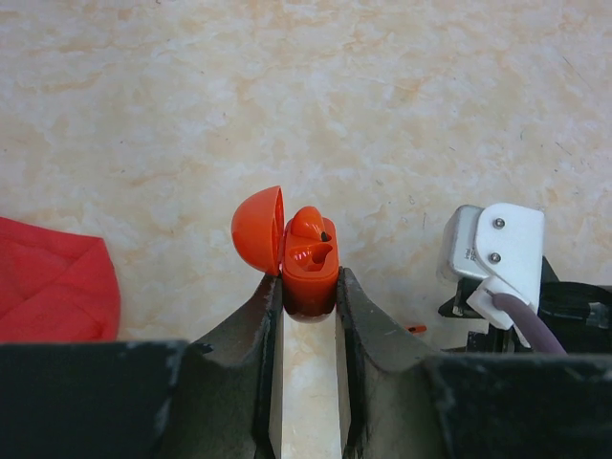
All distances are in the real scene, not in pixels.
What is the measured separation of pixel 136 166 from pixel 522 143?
1.423 feet

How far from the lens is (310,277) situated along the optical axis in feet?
0.406

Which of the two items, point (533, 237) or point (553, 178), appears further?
point (553, 178)

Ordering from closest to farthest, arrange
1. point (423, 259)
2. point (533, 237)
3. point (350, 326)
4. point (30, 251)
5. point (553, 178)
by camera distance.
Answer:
point (350, 326) < point (533, 237) < point (30, 251) < point (423, 259) < point (553, 178)

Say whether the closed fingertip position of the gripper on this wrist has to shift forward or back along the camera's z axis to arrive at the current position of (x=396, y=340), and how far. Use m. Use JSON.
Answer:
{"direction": "back", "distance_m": 0.061}

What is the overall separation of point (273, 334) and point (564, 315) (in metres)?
0.189

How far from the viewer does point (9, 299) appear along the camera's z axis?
0.863 feet

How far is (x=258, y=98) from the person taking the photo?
16.04 inches

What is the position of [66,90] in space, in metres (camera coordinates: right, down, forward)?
(-0.246, -0.141, 0.372)

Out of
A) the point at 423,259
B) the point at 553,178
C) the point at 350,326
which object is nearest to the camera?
the point at 350,326

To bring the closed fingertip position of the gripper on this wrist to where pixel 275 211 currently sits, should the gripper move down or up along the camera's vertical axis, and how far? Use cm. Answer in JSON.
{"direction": "up", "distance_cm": 2.5}

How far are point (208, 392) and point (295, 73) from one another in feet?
1.423

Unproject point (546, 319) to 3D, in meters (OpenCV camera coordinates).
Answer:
(0.136, 0.052, 0.214)

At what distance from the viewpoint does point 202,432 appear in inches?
1.93

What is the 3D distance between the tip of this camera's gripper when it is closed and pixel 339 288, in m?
0.021

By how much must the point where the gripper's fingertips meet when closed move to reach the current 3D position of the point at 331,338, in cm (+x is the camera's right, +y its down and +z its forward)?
(1.7, 7.4, 17.3)

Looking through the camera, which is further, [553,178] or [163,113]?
[553,178]

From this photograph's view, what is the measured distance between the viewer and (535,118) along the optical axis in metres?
0.467

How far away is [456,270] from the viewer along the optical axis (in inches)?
7.17

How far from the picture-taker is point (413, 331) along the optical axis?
0.329 metres

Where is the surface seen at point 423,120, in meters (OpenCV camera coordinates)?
(0.131, -0.127, 0.434)

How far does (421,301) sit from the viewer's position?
34.9 centimetres

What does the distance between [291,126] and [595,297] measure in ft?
0.995

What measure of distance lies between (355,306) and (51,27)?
476 mm

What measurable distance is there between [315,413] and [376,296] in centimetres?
11.2

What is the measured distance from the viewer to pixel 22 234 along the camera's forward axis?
0.969 feet

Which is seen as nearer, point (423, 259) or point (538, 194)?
point (423, 259)
